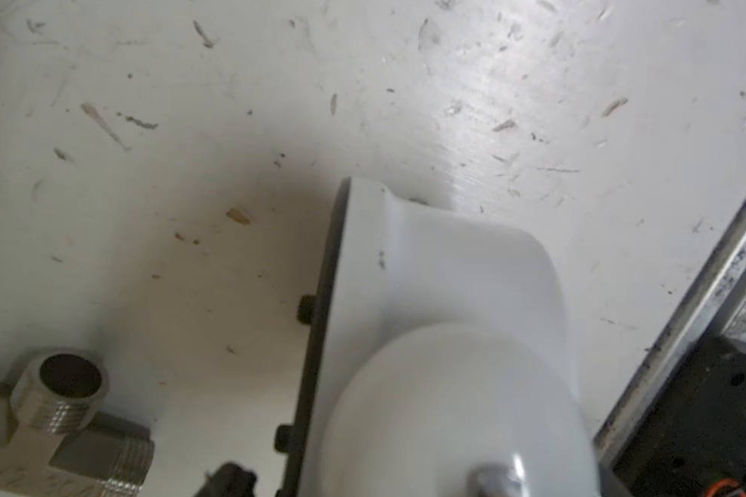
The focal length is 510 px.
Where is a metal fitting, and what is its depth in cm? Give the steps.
Pixel: (25, 439)
Edge pixels: (21, 494), (41, 355)
Span in pixels = √((41 - 21)² + (494 - 355)²) = 140 px
Physical span ≈ 3.9 cm
Distance = focal length × physical span / span in pixels = 510 × 3.9 / 140 = 14.2 cm
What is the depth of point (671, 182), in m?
0.159
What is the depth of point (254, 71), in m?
0.123
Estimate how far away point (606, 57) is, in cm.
13.9
